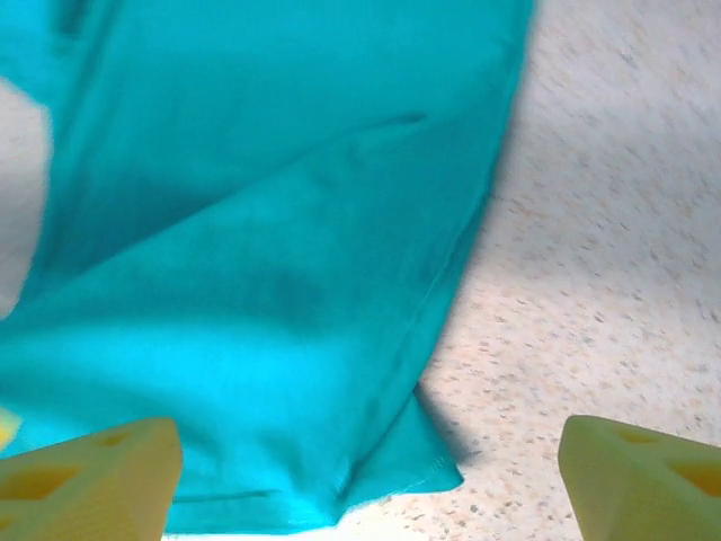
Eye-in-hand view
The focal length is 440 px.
### what is distance between point (348, 392) and the hem at (435, 482)
Round it.
The distance separating point (348, 392) and the hem at (435, 482) is roughly 3 inches.

### Quick one: the hem at (435, 482) or point (354, 108), which is farther out from the camera?
Of the pair point (354, 108) and the hem at (435, 482), the one farther out is point (354, 108).

### Which has the larger distance to the camera, point (575, 240) or point (49, 274)?
Of point (575, 240) and point (49, 274), the more remote from the camera is point (49, 274).

### What is the distance between point (575, 240) and point (354, 108), measured point to point? Round it.
Measured point to point, point (575, 240) and point (354, 108) are 7 inches apart.

### Camera-to-point (647, 273) range? Round it.
Point (647, 273) sits 9 inches from the camera.

### Is point (411, 289) more distant from the camera than 17 inches? Reply YES or NO.
NO.

### Depth to point (421, 179), please. Round it.
Point (421, 179) is at a depth of 10 inches.

### What's the distance from my viewpoint to point (348, 392)? Round it.
The camera's distance to point (348, 392) comes out to 9 inches.

